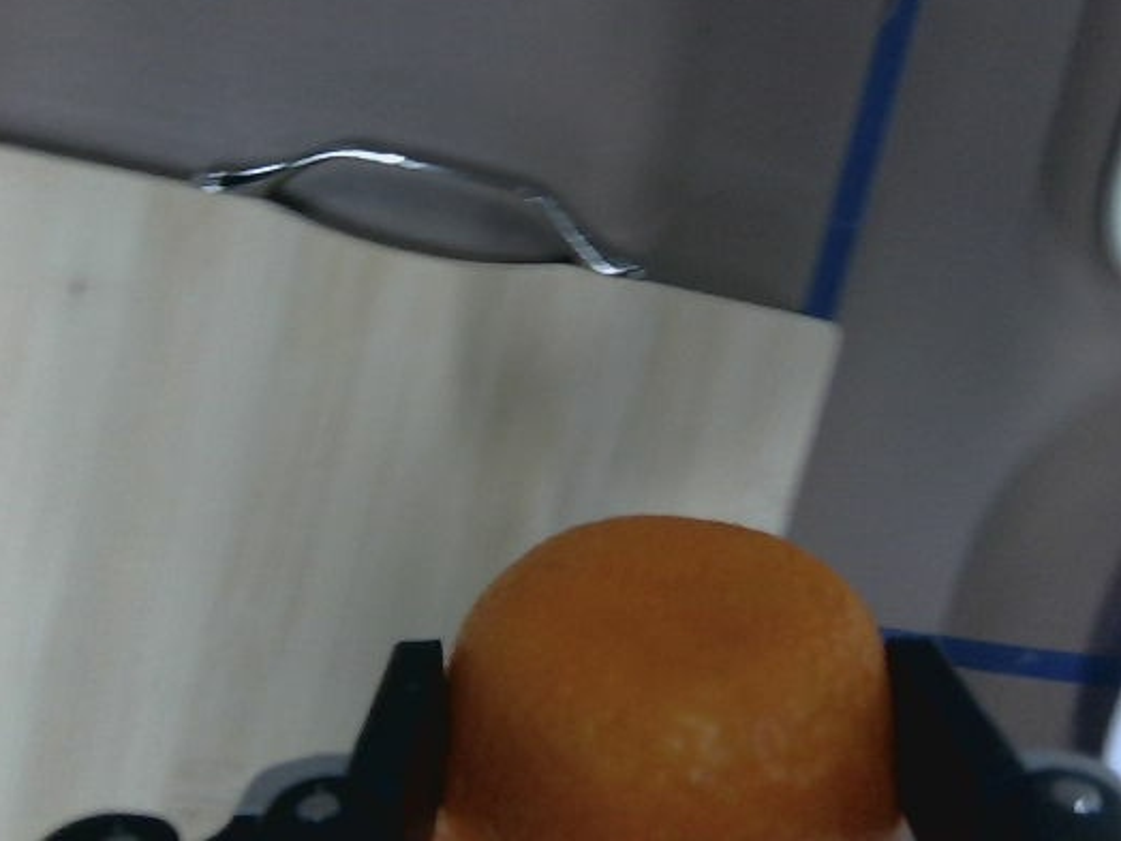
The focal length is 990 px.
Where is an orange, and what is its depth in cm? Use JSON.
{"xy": [668, 679], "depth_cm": 13.2}
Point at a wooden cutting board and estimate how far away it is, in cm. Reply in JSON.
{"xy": [221, 446], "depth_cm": 25.7}
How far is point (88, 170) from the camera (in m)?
0.244
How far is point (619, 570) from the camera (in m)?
0.152
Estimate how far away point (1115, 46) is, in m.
0.287
